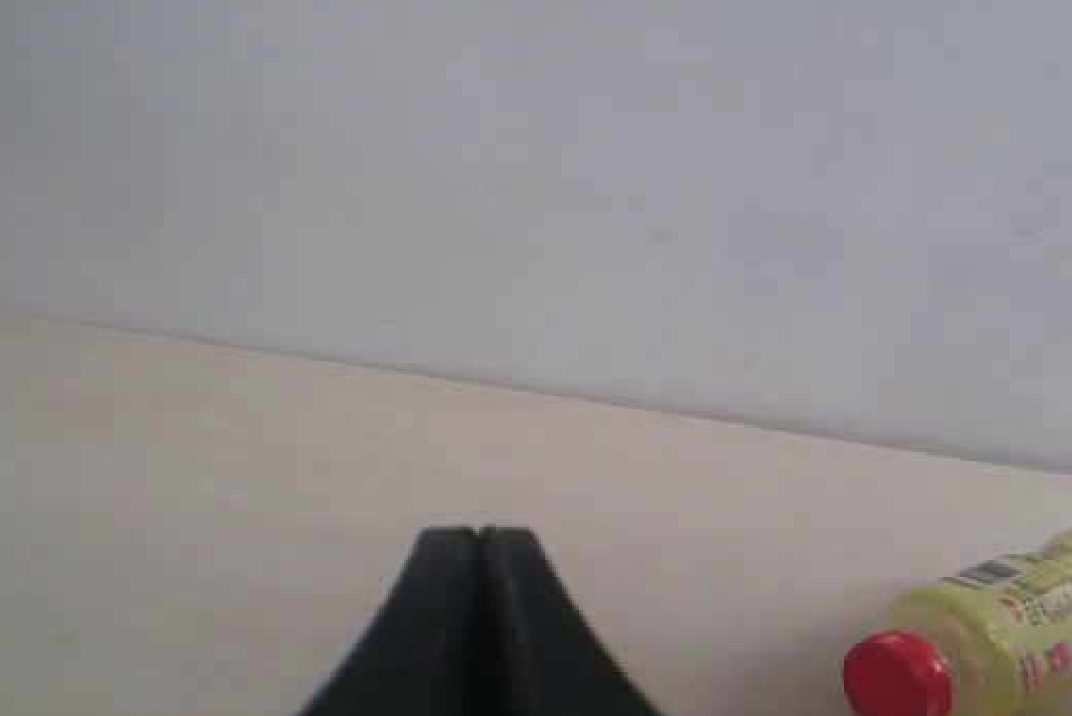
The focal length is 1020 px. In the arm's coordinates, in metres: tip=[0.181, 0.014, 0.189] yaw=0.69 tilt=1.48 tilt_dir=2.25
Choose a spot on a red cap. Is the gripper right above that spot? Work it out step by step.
Red cap: at (898, 683)
Spot straight below the gripper: below the picture
Error right in the picture ≈ 0.206 m
Error up in the picture ≈ 0.224 m
Picture right, in the arm's axes = (cos(yaw), sin(yaw)) = (cos(0.69), sin(0.69)) = (0.771, 0.637)
Picture up, in the arm's axes = (-sin(yaw), cos(yaw)) = (-0.637, 0.771)
Move = error right × picture right + error up × picture up = 0.206 × (0.771, 0.637) + 0.224 × (-0.637, 0.771) = (0.016, 0.304) m
New position = tip + move = (0.181, 0.014) + (0.016, 0.304) = (0.197, 0.318) m
Distance to move = √(0.016² + 0.304²) = 0.304 m
Lined up (within 0.02 m)? 0.304 ≥ 0.02, so no
